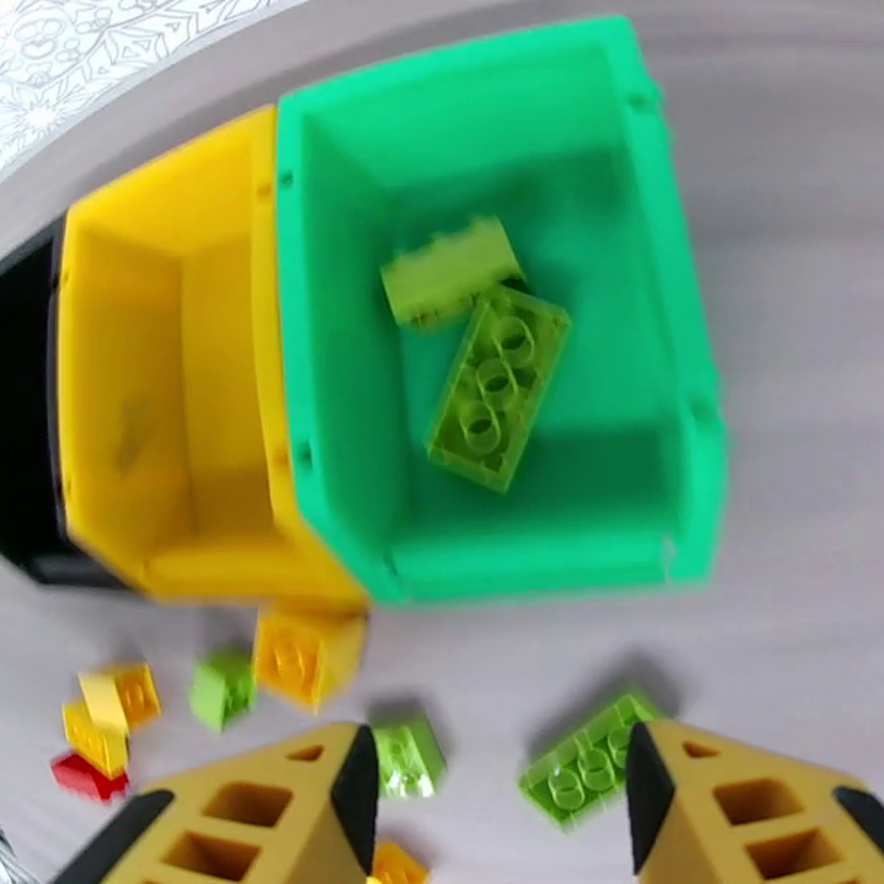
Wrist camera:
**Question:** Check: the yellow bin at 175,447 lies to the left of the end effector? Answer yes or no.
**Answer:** Yes

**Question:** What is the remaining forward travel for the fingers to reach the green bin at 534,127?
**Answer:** 173 mm

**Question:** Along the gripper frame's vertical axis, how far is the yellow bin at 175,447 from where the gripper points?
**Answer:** 32 mm down

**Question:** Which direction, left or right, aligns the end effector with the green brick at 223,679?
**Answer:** Left

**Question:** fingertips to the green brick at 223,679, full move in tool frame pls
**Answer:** 133 mm left, then 119 mm down, then 107 mm forward

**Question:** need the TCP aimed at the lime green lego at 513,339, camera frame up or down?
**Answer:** Up

